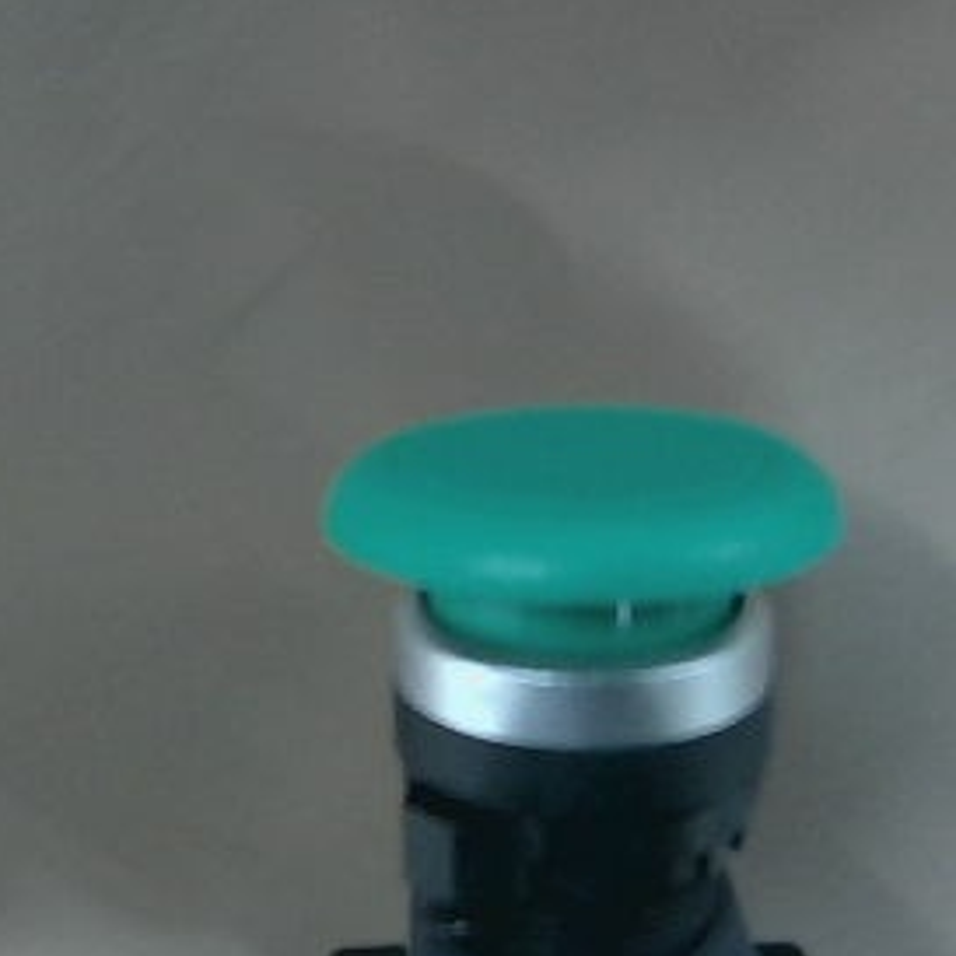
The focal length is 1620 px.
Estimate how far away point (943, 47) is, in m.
0.175
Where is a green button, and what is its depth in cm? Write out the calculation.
Pixel: (562, 530)
Opposite edges: (330, 535), (835, 535)
Size in the image = 835 - 330 = 505 px
True size ≈ 4.2 cm
Depth = focal length · true size / size in the image = 1620 · 4.2 / 505 = 13.5 cm
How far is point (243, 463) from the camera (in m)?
0.176
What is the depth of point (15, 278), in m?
0.170
